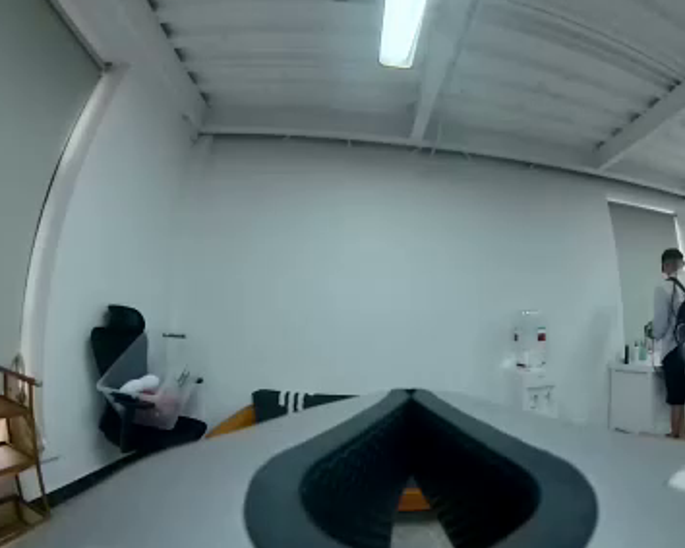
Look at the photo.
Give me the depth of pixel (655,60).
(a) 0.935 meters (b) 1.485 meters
a
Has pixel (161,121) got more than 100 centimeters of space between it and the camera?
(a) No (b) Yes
b
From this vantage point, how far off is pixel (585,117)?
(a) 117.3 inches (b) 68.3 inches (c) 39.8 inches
b
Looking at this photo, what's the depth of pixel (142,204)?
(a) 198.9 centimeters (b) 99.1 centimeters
a
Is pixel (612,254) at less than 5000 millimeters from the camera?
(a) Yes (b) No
a
